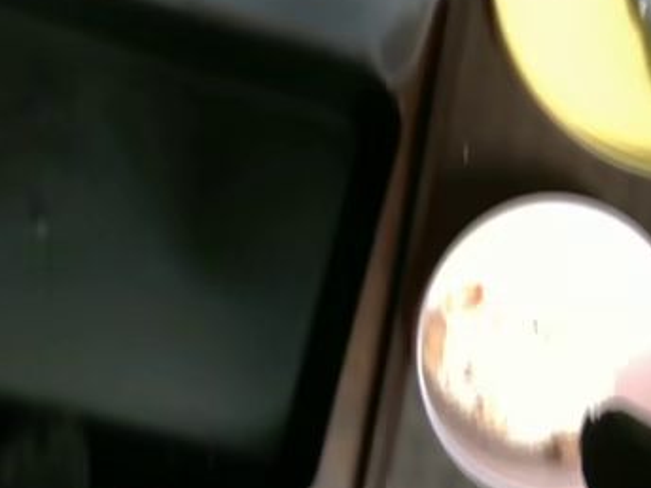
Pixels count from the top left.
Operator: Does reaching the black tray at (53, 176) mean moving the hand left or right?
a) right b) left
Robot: b
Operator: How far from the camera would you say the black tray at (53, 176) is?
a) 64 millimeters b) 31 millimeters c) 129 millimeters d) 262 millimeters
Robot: d
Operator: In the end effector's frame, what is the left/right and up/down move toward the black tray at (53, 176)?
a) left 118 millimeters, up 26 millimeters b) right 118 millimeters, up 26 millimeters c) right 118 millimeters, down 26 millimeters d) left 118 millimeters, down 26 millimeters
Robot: d
